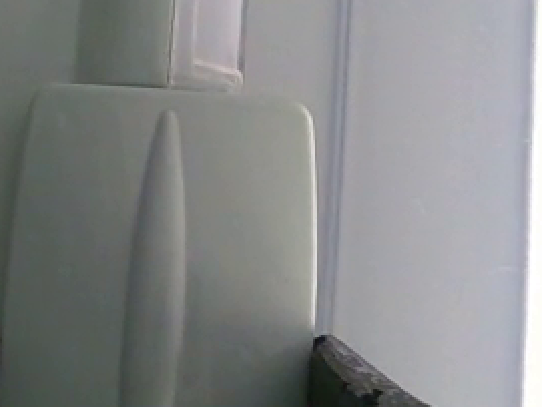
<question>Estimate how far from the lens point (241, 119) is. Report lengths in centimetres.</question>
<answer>14.9 centimetres.</answer>
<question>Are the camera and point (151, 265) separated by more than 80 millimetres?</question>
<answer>Yes.</answer>
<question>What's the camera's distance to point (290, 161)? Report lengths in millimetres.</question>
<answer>149 millimetres.</answer>
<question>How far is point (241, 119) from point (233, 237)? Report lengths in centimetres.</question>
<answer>2.3 centimetres.</answer>
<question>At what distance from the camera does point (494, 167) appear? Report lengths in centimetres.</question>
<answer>18.5 centimetres.</answer>
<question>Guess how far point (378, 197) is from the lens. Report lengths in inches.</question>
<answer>7.0 inches.</answer>
